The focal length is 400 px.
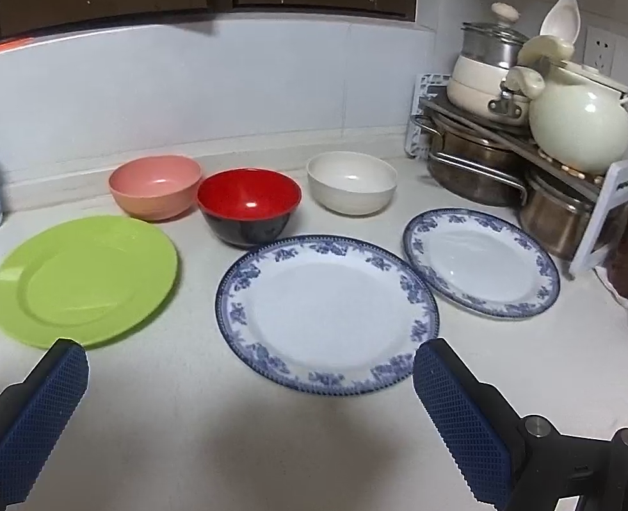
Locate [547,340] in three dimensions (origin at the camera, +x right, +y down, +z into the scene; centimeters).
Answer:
(25.6, 9.5, 36.7)

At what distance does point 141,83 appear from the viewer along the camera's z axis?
468 millimetres

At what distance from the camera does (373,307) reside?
1.286ft

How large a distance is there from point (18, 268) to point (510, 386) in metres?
0.525

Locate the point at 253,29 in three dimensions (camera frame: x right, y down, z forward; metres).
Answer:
(-0.076, -0.318, 0.488)

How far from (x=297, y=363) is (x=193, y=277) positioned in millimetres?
153

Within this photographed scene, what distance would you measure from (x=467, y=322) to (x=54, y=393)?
15.06 inches

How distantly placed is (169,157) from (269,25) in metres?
0.242

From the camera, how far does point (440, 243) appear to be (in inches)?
19.38

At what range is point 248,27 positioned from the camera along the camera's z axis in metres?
0.483

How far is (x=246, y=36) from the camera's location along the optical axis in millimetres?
490

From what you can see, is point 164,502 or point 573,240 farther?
point 573,240

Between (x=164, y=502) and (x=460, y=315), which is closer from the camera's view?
(x=164, y=502)

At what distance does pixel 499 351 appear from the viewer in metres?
0.355

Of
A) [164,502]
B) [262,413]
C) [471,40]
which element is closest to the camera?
[164,502]

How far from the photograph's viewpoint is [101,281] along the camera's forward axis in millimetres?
371

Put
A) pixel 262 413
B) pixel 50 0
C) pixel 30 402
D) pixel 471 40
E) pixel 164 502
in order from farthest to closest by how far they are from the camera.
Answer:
1. pixel 471 40
2. pixel 50 0
3. pixel 262 413
4. pixel 164 502
5. pixel 30 402

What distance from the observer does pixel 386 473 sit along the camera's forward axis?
255 mm

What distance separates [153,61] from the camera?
457 millimetres

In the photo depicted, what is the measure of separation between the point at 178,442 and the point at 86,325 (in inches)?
5.75

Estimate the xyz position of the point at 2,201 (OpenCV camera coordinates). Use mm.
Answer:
(-462, -73, 450)

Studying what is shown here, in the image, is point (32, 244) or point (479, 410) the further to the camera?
point (32, 244)

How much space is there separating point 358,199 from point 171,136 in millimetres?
287
